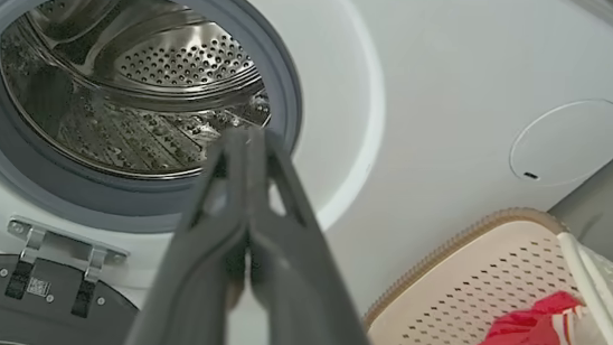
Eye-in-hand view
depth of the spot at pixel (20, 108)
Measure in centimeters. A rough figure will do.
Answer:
59 cm
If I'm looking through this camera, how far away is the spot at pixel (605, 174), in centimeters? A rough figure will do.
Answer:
64 cm
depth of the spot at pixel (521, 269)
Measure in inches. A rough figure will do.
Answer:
24 in
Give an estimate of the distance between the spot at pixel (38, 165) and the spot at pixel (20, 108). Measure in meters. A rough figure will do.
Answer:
0.07 m
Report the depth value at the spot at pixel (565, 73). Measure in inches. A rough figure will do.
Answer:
20 in
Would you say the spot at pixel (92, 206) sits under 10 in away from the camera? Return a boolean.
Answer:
false
